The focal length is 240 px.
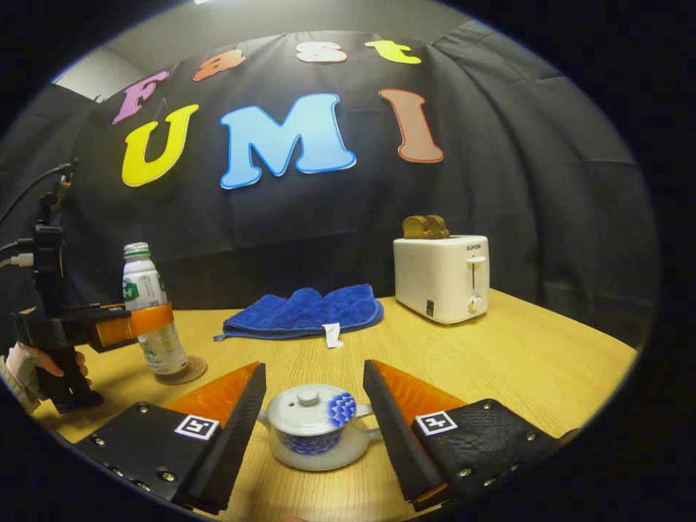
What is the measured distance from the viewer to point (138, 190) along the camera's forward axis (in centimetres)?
53.7

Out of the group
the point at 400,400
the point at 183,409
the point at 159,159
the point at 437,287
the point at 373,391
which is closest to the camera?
the point at 183,409

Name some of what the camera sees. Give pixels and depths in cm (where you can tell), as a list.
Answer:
- lidded teapot [313, 426]
- coaster [185, 370]: 22.4 cm

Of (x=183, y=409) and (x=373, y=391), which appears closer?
(x=183, y=409)

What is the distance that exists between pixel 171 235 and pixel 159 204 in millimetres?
141

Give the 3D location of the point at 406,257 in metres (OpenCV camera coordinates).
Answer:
(0.128, -0.008, 0.496)

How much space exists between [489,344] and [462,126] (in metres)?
0.830

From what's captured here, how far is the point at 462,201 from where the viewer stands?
0.669 meters

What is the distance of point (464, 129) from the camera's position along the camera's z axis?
65.3 centimetres

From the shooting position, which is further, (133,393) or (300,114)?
(300,114)

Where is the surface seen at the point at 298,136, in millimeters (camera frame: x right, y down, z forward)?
(-131, -424, 596)

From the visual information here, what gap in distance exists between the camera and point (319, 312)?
398 mm

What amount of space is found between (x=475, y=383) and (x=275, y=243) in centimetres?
56.7

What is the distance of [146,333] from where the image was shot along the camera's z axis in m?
0.169

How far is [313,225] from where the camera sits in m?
0.610

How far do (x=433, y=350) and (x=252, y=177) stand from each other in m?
0.636

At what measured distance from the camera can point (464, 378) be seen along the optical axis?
0.206 metres

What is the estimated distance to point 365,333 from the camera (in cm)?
37.6
